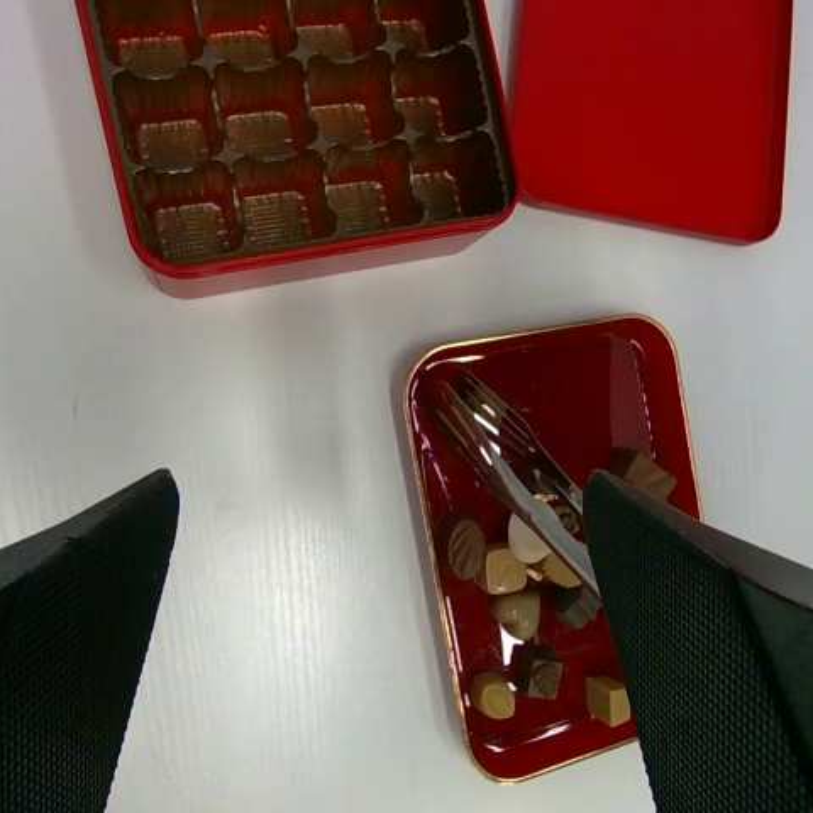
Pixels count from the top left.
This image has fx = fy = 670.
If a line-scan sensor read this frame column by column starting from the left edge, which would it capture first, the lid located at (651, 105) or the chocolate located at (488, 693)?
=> the chocolate
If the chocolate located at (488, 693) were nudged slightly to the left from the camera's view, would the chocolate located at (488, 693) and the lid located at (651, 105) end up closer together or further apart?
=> further apart
